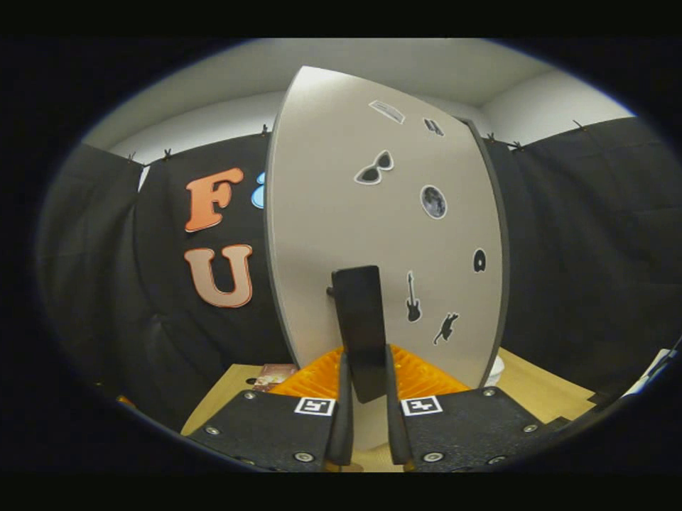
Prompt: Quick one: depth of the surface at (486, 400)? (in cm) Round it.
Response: 5

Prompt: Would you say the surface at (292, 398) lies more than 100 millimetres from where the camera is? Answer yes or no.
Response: no

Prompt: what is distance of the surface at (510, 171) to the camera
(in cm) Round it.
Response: 84

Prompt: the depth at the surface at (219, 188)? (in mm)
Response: 734

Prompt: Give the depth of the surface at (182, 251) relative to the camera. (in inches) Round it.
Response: 28

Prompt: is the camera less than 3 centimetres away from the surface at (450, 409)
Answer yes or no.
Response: no

